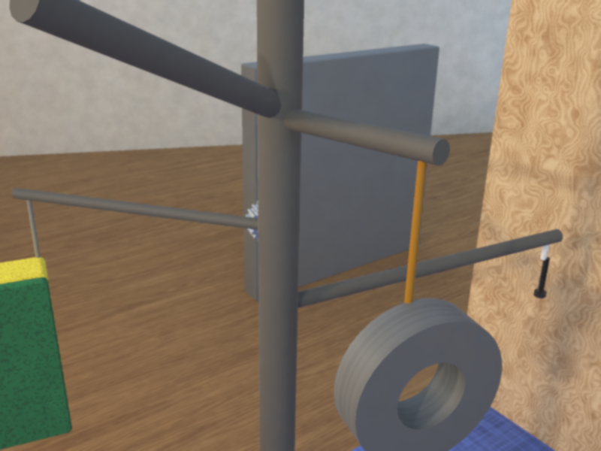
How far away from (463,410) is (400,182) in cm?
206.1

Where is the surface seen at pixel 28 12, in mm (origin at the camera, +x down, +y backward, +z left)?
(-58, -180, 74)

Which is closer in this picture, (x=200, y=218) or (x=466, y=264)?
(x=200, y=218)

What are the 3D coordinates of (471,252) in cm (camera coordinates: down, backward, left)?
(1.6, -37.8, -9.7)

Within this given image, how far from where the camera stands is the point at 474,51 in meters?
3.704

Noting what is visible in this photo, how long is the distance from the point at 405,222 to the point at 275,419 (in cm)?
207.5

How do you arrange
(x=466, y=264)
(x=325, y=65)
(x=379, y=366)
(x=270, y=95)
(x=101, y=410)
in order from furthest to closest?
(x=325, y=65), (x=101, y=410), (x=466, y=264), (x=270, y=95), (x=379, y=366)

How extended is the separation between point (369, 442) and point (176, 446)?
1.354 m

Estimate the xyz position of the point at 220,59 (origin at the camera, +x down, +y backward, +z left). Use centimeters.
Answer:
(-85.1, -340.9, 41.1)

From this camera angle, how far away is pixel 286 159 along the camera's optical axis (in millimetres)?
302

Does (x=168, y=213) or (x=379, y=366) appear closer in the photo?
(x=379, y=366)

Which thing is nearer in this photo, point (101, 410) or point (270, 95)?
point (270, 95)

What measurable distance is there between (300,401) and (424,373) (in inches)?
13.86

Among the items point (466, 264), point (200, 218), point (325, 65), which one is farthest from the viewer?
point (325, 65)

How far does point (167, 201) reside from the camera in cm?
285.5

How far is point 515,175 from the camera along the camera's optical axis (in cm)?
57.8

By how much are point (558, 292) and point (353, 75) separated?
153.4 centimetres

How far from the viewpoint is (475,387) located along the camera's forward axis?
0.275 metres

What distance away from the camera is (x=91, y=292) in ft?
7.014

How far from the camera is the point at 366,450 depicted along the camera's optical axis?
26.4cm

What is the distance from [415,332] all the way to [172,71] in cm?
13.0

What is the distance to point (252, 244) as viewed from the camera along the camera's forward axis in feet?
6.674

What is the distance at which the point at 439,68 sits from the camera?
12.137ft
